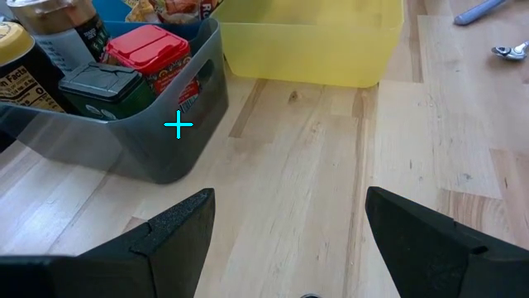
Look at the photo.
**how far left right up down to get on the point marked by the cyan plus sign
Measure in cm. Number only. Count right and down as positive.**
-7.6, -0.7

